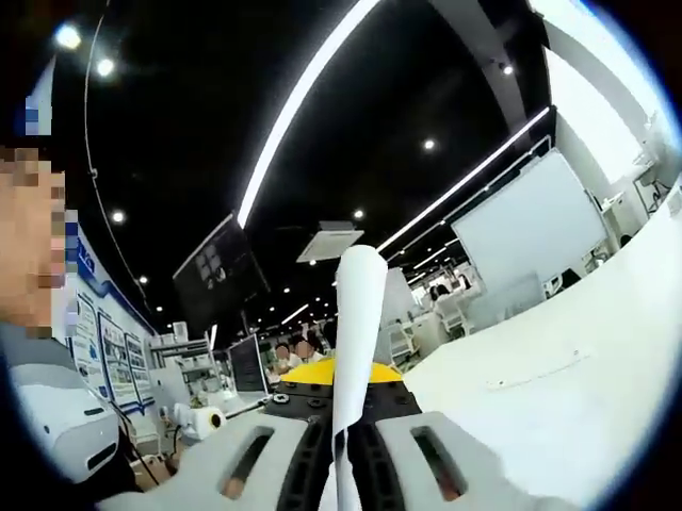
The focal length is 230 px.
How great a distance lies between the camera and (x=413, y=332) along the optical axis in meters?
3.437

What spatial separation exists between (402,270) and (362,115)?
3.824m

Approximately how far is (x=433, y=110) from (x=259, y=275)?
9.640 ft

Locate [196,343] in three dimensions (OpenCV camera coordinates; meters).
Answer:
(-3.071, 1.793, 3.748)

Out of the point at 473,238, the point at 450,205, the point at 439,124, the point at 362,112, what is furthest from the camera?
the point at 450,205

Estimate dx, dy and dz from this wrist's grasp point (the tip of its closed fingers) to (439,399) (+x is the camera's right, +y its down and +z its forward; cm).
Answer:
(25.3, 32.9, 34.9)

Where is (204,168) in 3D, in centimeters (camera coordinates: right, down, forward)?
(-154.2, -100.6, 200.8)

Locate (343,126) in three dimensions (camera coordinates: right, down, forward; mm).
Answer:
(18, -1516, 2238)

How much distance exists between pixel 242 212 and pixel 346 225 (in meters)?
1.858

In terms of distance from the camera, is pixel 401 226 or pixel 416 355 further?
pixel 401 226

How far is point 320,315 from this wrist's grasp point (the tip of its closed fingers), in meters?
5.667

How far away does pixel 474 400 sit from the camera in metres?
0.369

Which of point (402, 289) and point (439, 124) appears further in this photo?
point (402, 289)

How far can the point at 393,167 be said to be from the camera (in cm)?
315.0

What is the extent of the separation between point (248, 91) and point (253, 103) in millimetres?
154

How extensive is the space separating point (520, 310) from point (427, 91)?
101.40 inches

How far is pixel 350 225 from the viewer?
3744 mm

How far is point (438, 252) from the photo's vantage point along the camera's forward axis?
205.77 inches

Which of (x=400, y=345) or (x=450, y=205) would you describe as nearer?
(x=400, y=345)

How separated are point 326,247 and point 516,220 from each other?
3.059 meters

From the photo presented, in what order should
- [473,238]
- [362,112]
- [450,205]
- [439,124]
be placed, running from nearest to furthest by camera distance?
[473,238]
[362,112]
[439,124]
[450,205]

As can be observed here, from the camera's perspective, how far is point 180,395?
9.524 ft

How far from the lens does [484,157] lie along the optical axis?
341.9 centimetres

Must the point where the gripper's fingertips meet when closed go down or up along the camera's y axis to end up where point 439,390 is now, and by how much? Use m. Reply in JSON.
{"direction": "down", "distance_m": 0.343}

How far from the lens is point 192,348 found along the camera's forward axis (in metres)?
3.809

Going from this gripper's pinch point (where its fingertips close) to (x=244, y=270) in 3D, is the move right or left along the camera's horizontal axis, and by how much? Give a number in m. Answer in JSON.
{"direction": "left", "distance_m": 0.389}

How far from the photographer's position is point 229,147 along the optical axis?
1.943m
